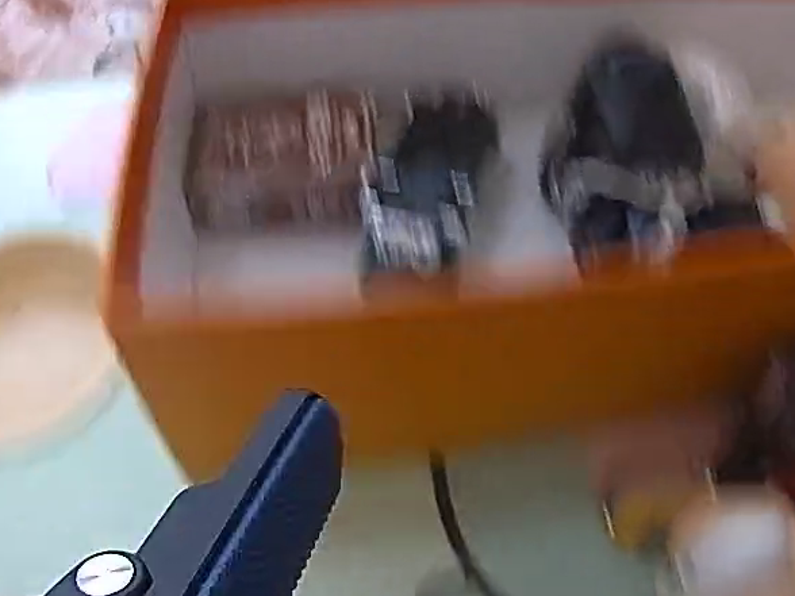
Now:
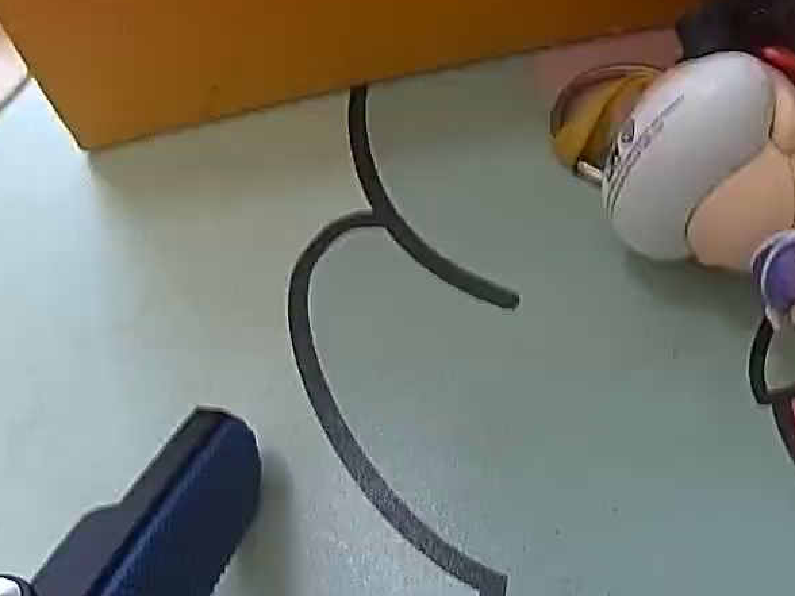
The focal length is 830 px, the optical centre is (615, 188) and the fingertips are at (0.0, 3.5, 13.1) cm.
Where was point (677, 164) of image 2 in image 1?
[722, 588]
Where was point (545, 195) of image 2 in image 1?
[600, 568]
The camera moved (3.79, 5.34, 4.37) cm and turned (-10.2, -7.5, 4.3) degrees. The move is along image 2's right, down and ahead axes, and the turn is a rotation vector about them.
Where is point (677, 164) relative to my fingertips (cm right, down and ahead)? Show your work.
Match in image 1: (722, 588)
Lens distortion: too large to triangulate
Depth by eye ≈ 11.7 cm
Right of the camera = (x - centre x) × depth / focal length = (677 - 615) × 11.7 / 830 = 0.9 cm
Down from the camera = (y - centre y) × depth / focal length = (164 - 188) × 11.7 / 830 = -0.3 cm
Offset = (right, down, depth) - fingertips = (0.9, -0.3, 11.7) - (0.0, 3.5, 13.1) = (0.9, -3.8, -1.4) cm
Is that point where the fingertips would close? no
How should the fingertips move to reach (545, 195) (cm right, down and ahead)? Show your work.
Match in image 1: (600, 568)
Lens distortion: too large to triangulate
Depth by eye ≈ 14.5 cm
Right of the camera = (x - centre x) × depth / focal length = (545 - 615) × 14.5 / 830 = -1.2 cm
Down from the camera = (y - centre y) × depth / focal length = (195 - 188) × 14.5 / 830 = 0.1 cm
Offset = (right, down, depth) - fingertips = (-1.2, 0.1, 14.5) - (0.0, 3.5, 13.1) = (-1.2, -3.4, 1.4) cm
Is that point where the fingertips would close? no
